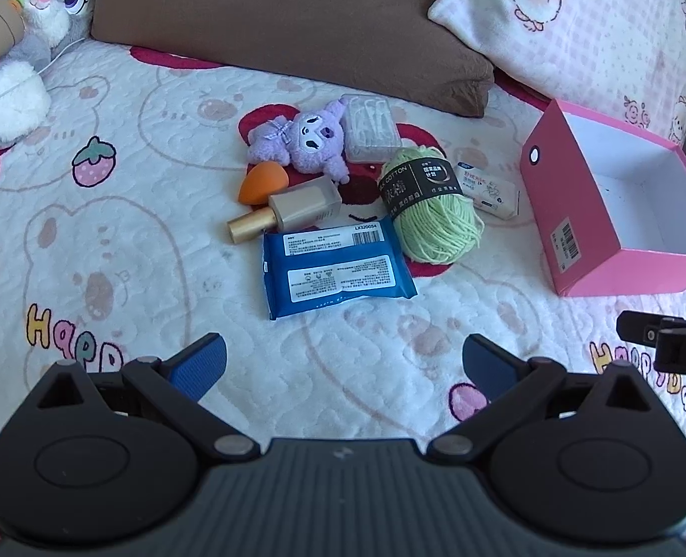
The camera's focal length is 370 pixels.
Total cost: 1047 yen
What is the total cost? The total cost is 1047 yen.
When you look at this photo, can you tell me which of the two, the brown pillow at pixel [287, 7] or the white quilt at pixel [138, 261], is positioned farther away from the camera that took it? the brown pillow
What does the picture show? A black gripper faces a patterned white bedspread holding a purple plush toy, green yarn, a blue packet, a few other small items and an open pink box.
